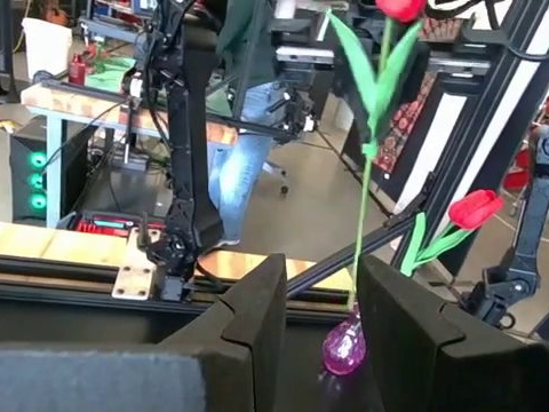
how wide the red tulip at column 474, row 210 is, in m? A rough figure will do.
Probably around 0.03 meters.
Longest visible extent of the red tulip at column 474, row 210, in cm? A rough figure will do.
Around 5 centimeters long.
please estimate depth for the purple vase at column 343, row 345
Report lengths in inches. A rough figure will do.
About 21 inches from the camera.
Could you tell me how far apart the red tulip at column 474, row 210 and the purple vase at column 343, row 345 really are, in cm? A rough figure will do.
Approximately 27 centimeters.
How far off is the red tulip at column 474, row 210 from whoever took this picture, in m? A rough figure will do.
The camera is 0.37 meters from the red tulip at column 474, row 210.
